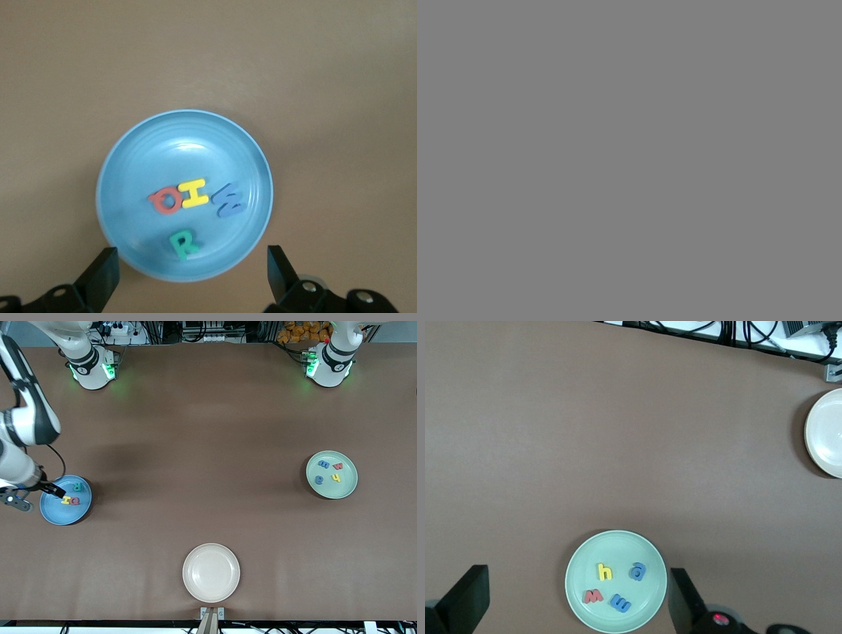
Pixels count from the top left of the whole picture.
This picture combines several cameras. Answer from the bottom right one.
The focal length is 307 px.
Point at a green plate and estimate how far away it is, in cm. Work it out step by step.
Location: (616, 547)
Edges: (616, 530), (616, 633)
Apparent span = 633 - 530 = 103 px
Real span ≈ 19.7 cm
Distance from the camera = focal length · real span / apparent span = 307 · 19.7 / 103 = 58.7 cm
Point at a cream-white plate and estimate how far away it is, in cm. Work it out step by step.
Location: (829, 432)
Edges: (826, 394), (826, 472)
Apparent span = 472 - 394 = 78 px
Real span ≈ 17.1 cm
Distance from the camera = focal length · real span / apparent span = 307 · 17.1 / 78 = 67.3 cm
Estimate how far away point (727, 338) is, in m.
0.673
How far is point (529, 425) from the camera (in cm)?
61.4
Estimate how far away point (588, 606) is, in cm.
60.2
